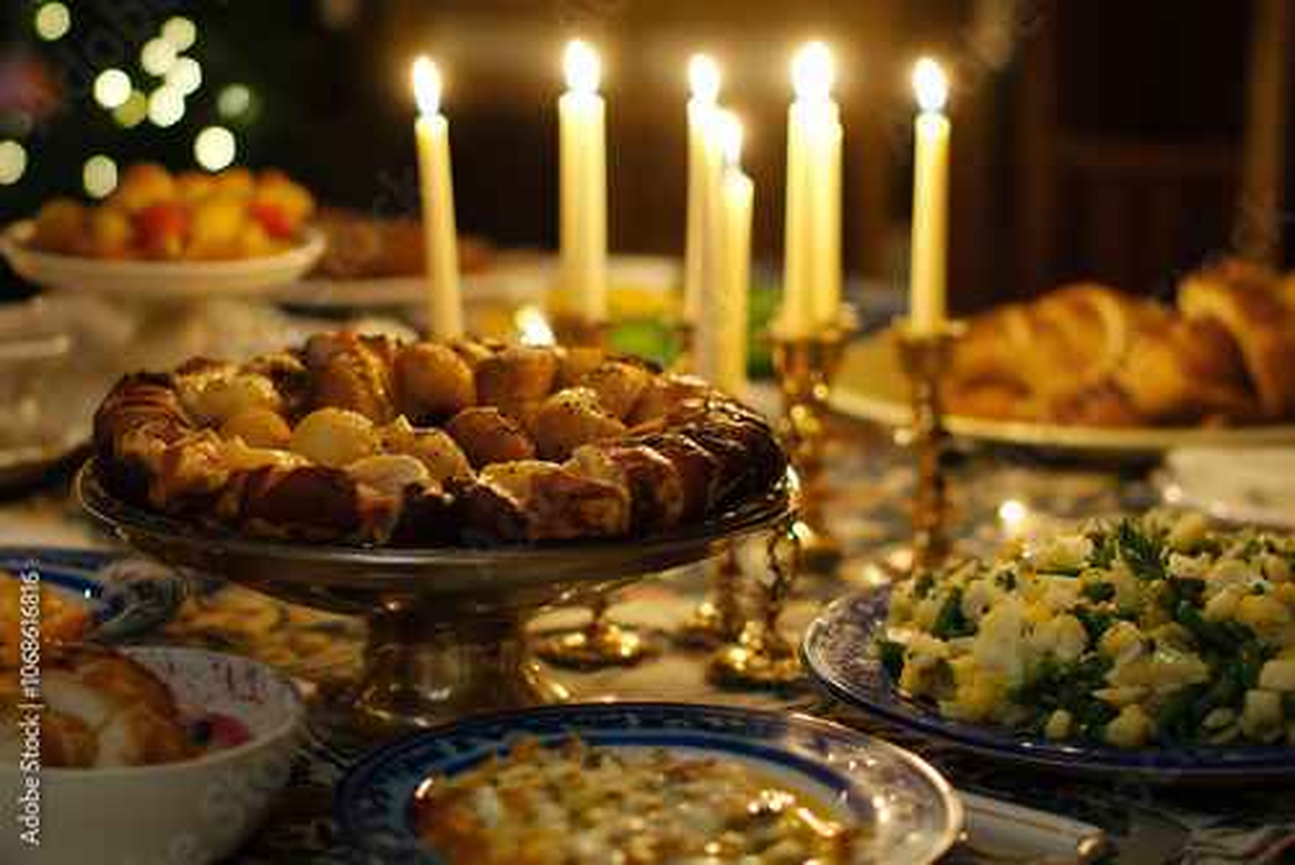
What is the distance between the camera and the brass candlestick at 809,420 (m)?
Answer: About 1.350 m from the camera.
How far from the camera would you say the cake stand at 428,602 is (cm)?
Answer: It's about 103.9 cm away.
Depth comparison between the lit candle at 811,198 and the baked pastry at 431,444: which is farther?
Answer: The lit candle is deeper.
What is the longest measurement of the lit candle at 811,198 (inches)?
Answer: I'd guess 6.1 in.
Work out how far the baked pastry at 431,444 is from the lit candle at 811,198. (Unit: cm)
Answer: Just about 34.1 cm.
